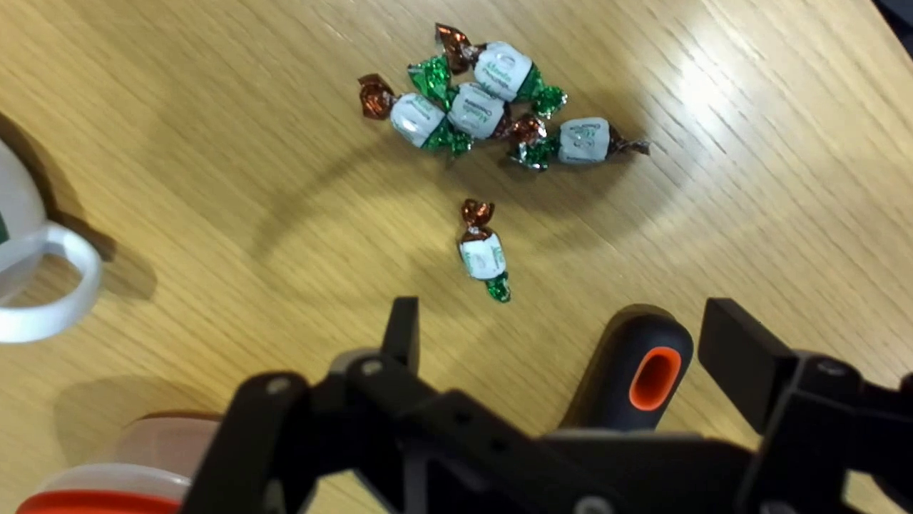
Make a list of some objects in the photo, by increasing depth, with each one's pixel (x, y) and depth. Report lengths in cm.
wrapped candy: [505, 72]; 22.0 cm
wrapped candy: [593, 140]; 22.8 cm
wrapped candy: [474, 111]; 22.9 cm
wrapped candy: [420, 121]; 23.2 cm
white mug: [26, 234]; 24.1 cm
wrapped candy: [480, 249]; 25.8 cm
black orange tool handle: [640, 365]; 27.1 cm
plastic container: [152, 465]; 28.5 cm

